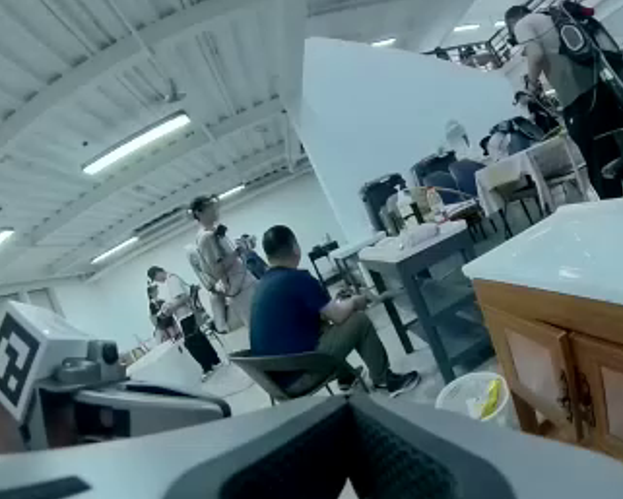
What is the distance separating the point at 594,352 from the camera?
12.94 inches

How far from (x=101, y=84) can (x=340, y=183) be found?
272.4 cm

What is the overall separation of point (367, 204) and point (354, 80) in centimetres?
180.0

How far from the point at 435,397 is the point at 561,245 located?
3.723 ft

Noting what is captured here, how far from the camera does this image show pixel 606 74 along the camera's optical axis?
2.883ft

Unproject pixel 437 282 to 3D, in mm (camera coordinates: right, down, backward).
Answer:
(764, 201, -1672)

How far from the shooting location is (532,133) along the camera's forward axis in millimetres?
2800

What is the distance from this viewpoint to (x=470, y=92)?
13.288 feet

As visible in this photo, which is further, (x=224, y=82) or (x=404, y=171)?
(x=404, y=171)

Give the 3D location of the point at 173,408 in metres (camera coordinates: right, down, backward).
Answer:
(-0.096, 0.106, -0.179)

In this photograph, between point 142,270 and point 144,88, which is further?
point 142,270

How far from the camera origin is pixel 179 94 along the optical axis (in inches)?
89.66

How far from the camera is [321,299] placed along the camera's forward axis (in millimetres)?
1430

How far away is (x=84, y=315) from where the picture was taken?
4.462 meters

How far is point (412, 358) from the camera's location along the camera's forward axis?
1804 millimetres

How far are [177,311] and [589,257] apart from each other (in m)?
4.542

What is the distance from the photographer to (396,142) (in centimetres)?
377.6

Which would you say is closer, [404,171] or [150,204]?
[404,171]

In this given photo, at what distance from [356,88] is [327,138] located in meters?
0.897

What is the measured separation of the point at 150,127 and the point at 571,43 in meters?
3.138

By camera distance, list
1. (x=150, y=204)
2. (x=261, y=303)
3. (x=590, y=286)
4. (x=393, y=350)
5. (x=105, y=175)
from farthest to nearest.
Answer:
(x=150, y=204) → (x=105, y=175) → (x=393, y=350) → (x=261, y=303) → (x=590, y=286)

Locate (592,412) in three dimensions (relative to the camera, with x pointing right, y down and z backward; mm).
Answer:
(526, 315, -362)

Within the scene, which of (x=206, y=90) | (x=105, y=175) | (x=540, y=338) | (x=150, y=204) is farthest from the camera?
(x=150, y=204)
